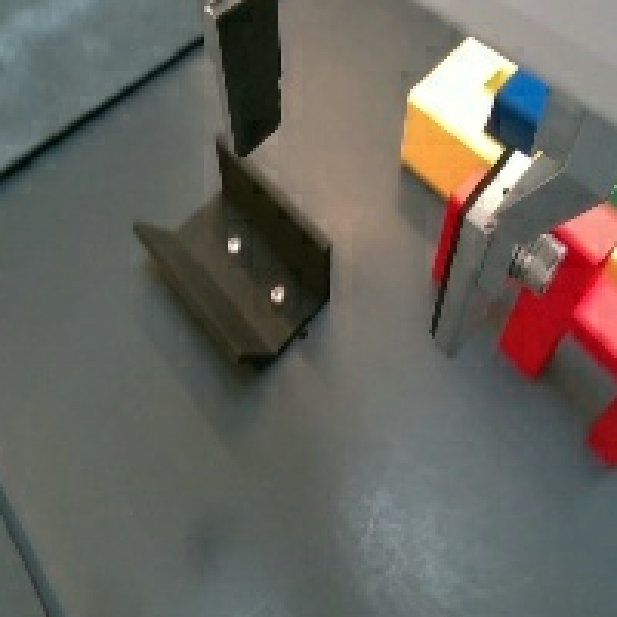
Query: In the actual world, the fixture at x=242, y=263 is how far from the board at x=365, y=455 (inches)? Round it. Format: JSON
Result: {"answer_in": 6}
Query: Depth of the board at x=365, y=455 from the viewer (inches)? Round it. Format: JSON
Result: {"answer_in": 12}
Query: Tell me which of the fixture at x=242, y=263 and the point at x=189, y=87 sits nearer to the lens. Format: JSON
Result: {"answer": "fixture at x=242, y=263"}
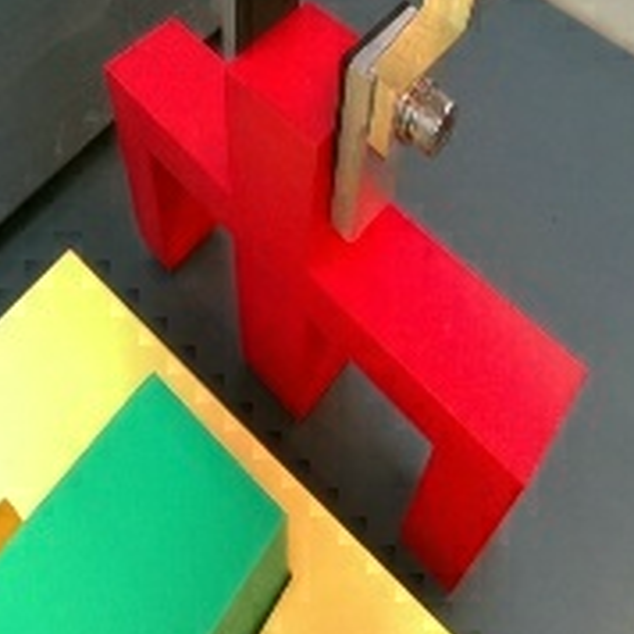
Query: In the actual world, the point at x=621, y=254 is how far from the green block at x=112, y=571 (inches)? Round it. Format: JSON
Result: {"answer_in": 9}
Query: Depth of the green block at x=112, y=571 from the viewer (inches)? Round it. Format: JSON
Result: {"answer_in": 4}
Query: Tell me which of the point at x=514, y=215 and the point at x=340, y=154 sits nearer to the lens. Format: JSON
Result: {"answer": "point at x=340, y=154"}
